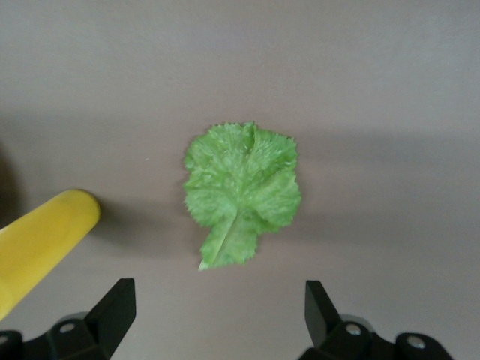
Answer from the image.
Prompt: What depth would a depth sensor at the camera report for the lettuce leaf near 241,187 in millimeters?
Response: Close to 284 mm.

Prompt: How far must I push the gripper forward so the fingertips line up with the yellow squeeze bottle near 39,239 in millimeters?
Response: 57 mm or so.

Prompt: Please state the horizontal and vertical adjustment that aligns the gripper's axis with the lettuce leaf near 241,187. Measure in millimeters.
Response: The offset is 11 mm to the right and 40 mm up.

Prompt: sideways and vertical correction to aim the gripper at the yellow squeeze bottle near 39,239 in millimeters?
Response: Translate 142 mm to the left and 9 mm up.

